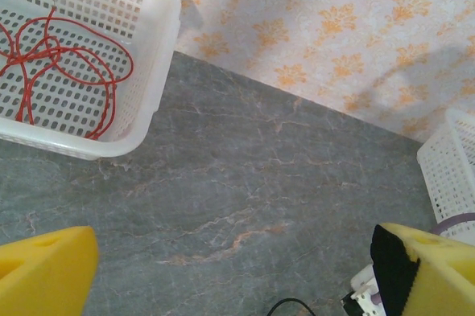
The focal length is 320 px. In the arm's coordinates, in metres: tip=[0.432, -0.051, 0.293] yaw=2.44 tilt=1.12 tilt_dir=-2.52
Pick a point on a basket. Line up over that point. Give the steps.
Basket: pixel (147, 83)
Where the gripper would land: (106, 310)
Error right in the picture ≈ -0.014 m, ignoring height (the point only appears right of the landing spot because of the viewpoint)
Error up in the picture ≈ 0.200 m
Picture right, in the arm's axes = (cos(yaw), sin(yaw)) = (cos(2.44), sin(2.44)) = (-0.764, 0.645)
Picture up, in the arm's axes = (-sin(yaw), cos(yaw)) = (-0.645, -0.764)
Move = error right · picture right + error up · picture up = -0.014 · (-0.764, 0.645) + 0.200 · (-0.645, -0.764) = (-0.118, -0.162) m
New position = tip + move = (0.432, -0.051) + (-0.118, -0.162) = (0.314, -0.213) m
Length of the move = √((-0.118)² + (-0.162)²) = 0.200 m
Lined up to begin with (within 0.02 m)? 0.200 ≥ 0.02, so no
